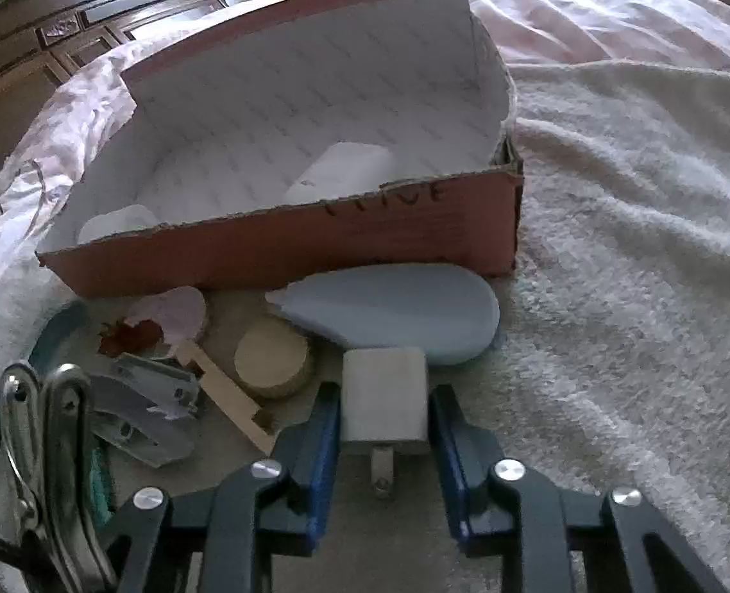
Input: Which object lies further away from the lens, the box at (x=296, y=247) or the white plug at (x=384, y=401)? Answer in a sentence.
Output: That's the box.
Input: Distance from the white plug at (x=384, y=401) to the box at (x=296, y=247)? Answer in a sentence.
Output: My estimate is 0.070 m.
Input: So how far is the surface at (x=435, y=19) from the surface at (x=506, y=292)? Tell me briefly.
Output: ~0.180 m
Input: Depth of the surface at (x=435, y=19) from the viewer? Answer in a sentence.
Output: It's roughly 0.199 m from the lens.
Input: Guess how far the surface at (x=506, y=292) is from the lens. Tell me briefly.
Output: Approximately 0.148 m.
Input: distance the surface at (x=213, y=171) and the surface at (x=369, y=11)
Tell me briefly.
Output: Somewhere around 0.154 m.
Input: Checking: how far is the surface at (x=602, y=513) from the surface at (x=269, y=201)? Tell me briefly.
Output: 0.211 m
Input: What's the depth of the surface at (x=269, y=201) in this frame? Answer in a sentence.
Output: I'd estimate 0.216 m.
